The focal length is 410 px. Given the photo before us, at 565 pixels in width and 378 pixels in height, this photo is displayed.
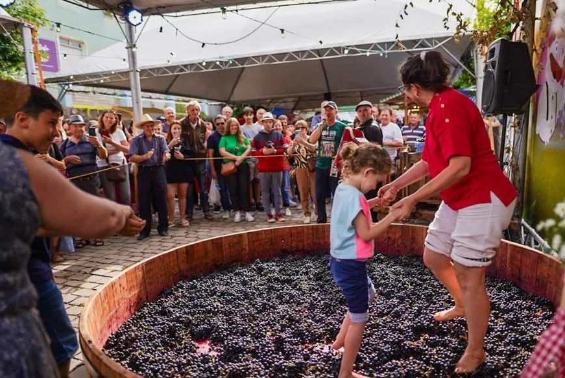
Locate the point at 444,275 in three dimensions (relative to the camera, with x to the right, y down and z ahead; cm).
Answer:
(103, 55, 257)

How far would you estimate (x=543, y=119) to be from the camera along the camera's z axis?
4161mm

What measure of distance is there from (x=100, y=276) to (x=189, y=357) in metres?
2.34

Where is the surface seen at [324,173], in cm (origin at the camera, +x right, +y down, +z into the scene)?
(56, -21, 543)

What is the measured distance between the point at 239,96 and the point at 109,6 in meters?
11.9

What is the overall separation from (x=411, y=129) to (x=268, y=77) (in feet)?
30.6

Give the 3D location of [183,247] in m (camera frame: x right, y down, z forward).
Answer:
(-0.91, 0.54, 3.84)

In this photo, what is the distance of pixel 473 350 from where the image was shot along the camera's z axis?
2.15 meters

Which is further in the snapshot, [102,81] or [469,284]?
[102,81]

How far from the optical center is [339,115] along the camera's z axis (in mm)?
14398

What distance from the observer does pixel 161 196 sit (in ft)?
19.5

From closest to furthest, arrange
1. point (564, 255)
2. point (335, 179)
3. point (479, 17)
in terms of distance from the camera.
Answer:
1. point (564, 255)
2. point (335, 179)
3. point (479, 17)

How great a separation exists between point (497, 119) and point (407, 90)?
667 cm

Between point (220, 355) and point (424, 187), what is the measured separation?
63.1 inches

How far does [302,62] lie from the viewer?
14983 millimetres

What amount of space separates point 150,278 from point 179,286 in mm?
307

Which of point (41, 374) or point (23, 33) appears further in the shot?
point (23, 33)

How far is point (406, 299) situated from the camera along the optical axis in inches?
126

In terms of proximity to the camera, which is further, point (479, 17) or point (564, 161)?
point (479, 17)

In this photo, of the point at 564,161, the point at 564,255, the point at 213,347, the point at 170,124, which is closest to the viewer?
the point at 564,255

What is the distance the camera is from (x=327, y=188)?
6442 mm

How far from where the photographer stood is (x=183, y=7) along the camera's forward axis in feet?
20.2

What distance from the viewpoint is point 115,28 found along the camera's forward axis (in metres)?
29.1
